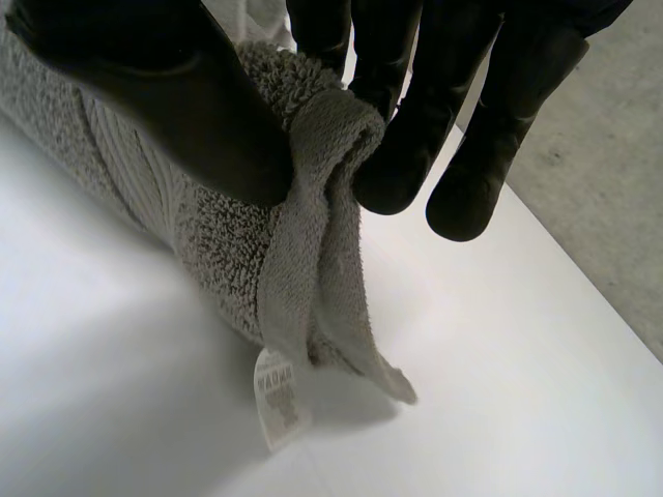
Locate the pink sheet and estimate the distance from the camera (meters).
I can't see the pink sheet here.
